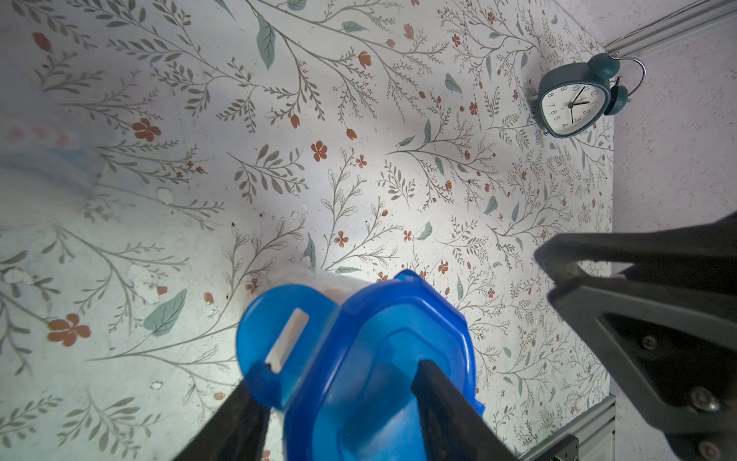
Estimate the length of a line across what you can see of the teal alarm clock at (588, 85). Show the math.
Actual size: about 8.2 cm
Edges: (576, 62), (603, 114)
Size in the image = sqrt((603 - 576)^2 + (114 - 62)^2) = 59 px
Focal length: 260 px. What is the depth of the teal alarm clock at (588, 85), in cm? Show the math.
Distance = focal length * actual size / size in the image = 260 * 8.2 / 59 = 36.1 cm
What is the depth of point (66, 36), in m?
0.155
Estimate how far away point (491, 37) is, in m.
0.340
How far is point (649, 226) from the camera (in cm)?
55.8
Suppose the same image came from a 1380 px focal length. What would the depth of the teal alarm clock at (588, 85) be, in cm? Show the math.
Distance = focal length * actual size / size in the image = 1380 * 8.2 / 59 = 191.8 cm
